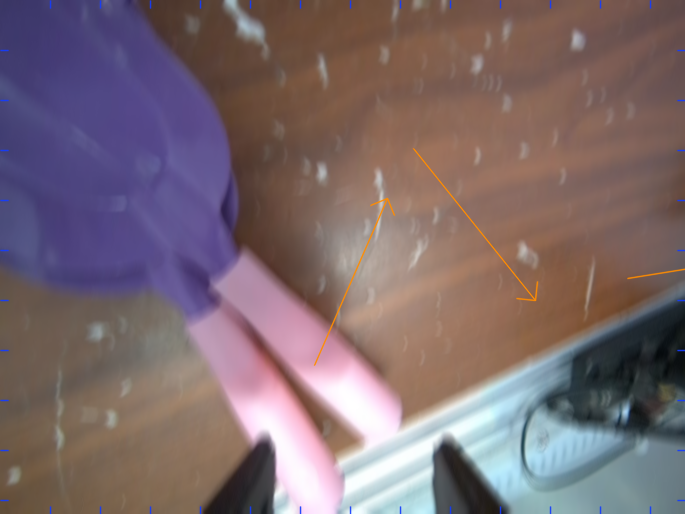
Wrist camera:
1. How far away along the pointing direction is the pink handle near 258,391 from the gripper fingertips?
2.0 cm
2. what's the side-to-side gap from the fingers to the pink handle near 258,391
left by 3.6 cm
